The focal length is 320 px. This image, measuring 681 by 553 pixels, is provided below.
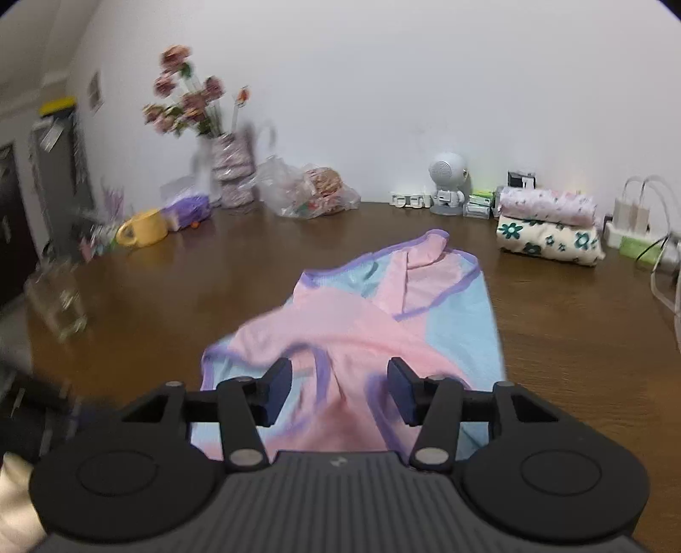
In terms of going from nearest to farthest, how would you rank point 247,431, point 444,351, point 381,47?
point 247,431 < point 444,351 < point 381,47

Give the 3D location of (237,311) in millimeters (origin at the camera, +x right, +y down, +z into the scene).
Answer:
(-127, 26, 374)

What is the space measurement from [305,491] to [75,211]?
323.8 centimetres

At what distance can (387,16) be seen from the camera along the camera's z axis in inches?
21.11

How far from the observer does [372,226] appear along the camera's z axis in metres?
0.610

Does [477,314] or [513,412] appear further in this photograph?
[477,314]

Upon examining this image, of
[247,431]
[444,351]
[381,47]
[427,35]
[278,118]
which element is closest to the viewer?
[247,431]

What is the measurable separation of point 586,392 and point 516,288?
0.176 meters

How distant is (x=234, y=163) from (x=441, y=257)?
2.477 feet

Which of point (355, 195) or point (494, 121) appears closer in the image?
point (494, 121)

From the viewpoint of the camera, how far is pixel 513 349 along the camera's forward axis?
0.843 feet

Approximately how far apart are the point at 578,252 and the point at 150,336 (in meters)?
0.582

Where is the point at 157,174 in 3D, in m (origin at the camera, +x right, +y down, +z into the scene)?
(-0.964, -0.600, 1.387)

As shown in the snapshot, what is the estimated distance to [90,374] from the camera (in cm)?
27.8

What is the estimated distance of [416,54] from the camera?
1.835 feet

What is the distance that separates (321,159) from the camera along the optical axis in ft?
2.742

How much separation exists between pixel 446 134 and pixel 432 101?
0.271 ft

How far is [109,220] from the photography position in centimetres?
209.7

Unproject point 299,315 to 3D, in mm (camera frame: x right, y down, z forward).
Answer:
(-43, 27, 324)

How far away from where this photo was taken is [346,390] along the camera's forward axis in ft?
0.749

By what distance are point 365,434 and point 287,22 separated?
987 mm

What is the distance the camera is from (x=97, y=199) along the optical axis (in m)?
2.151

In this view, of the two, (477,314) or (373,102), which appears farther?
(373,102)
